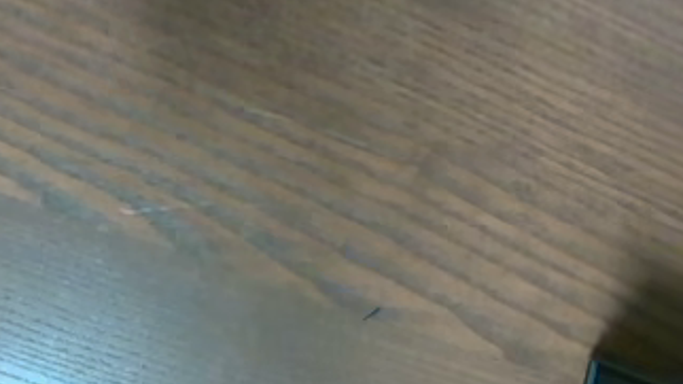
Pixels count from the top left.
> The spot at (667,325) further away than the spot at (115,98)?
Yes.
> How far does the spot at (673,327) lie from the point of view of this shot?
35.6 cm.
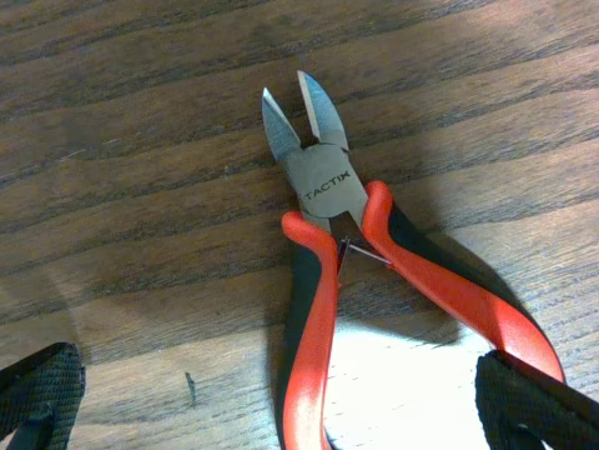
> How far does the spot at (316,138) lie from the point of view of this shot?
9.2 cm.
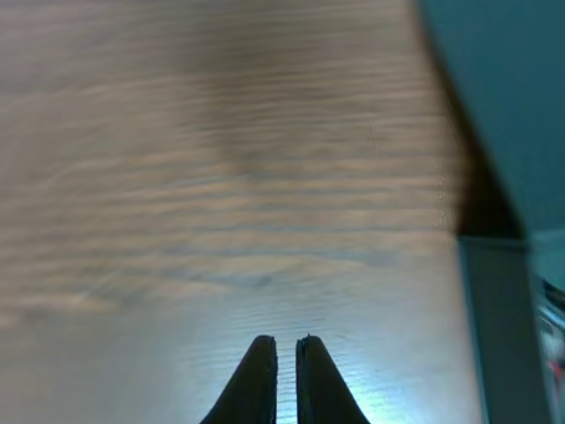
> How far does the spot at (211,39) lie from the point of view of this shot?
26.4 cm.
